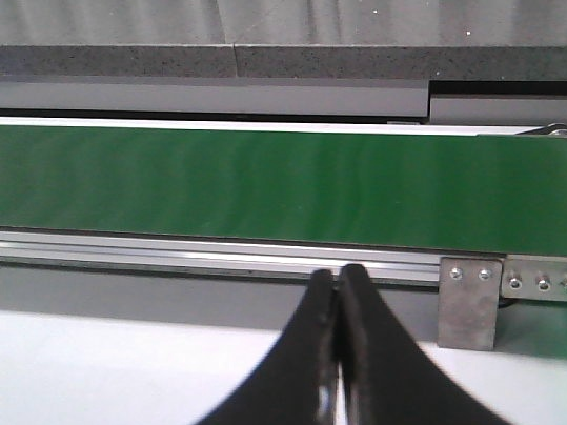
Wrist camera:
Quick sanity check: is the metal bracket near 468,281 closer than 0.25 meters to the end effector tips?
Yep.

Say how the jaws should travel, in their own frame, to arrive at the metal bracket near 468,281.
Right 0.071 meters, then down 0.092 meters, then forward 0.152 meters.

